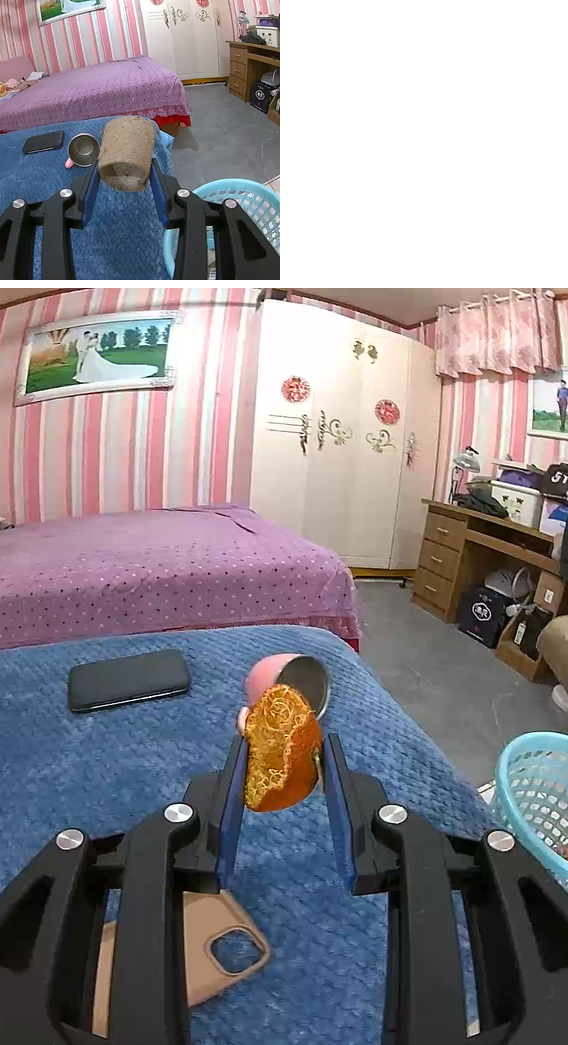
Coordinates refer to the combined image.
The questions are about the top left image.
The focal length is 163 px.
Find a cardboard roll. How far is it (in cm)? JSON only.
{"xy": [126, 155], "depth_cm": 10.5}
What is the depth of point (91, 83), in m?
1.22
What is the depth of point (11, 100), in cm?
142.3
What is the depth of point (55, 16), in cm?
239.0
